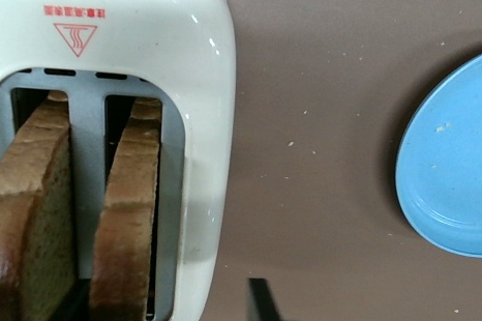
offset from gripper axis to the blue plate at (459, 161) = right by 239 millimetres; up by 32 millimetres
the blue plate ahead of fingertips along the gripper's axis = 184 millimetres
